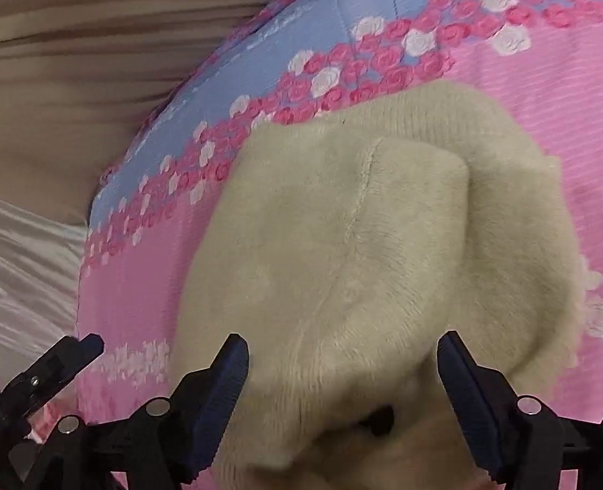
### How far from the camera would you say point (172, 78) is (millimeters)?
605mm

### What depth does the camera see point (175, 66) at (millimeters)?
569mm

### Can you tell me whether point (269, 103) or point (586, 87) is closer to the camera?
point (586, 87)

